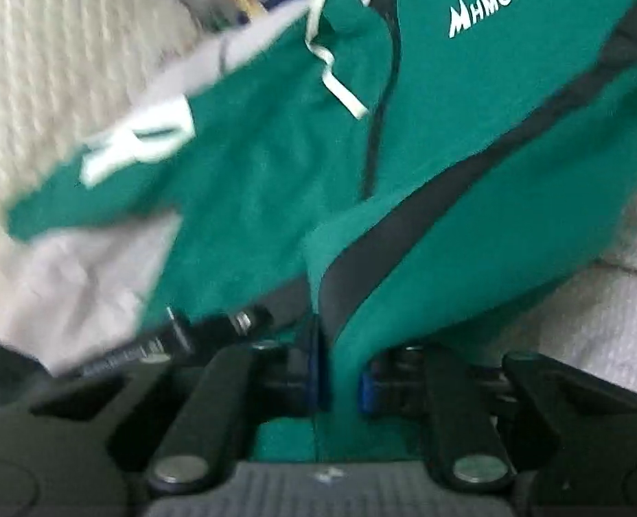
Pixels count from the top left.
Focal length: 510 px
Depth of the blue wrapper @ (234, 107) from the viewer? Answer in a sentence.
I can't tell, because I don't see any blue wrapper.
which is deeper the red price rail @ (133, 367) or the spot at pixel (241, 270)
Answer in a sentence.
I can't spot any red price rail.
i need the depth for the spot at pixel (230, 174)
Answer in a sentence.
The camera sees the spot at pixel (230, 174) at a depth of 568 mm.
Give the pixel coordinates of the hoodie.
(461, 134)
